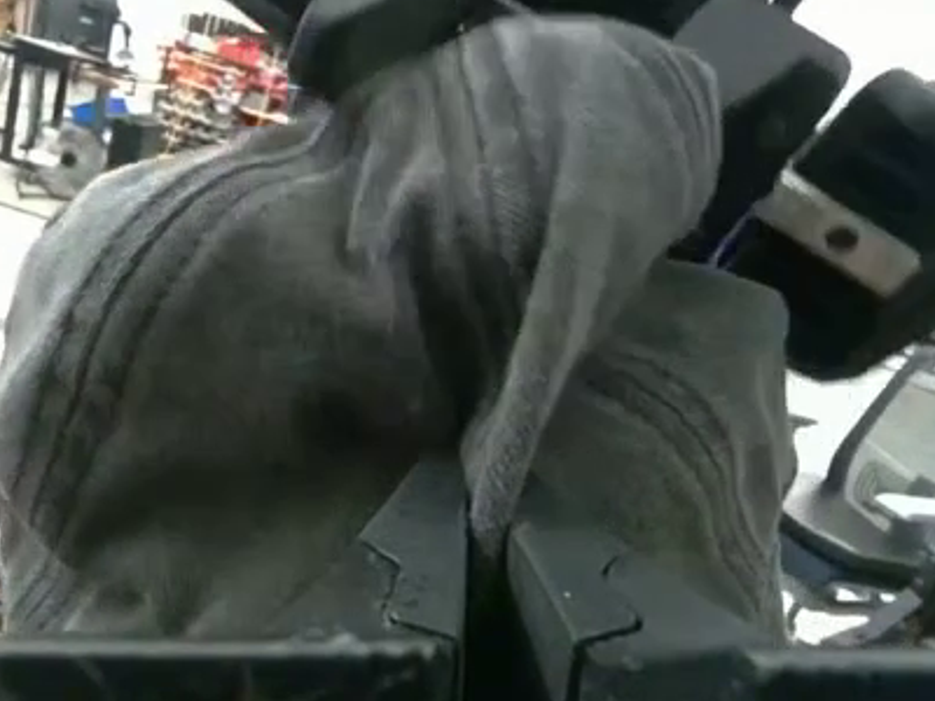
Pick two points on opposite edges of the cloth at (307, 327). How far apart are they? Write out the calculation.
Actual span ≈ 12.7 cm
Edges: (5, 329), (783, 326)
Apparent span = √((783 − 5)² + (329 − 326)²) = 778 px
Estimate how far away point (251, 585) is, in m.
0.10
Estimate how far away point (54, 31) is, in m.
4.94
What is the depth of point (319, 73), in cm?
11.4
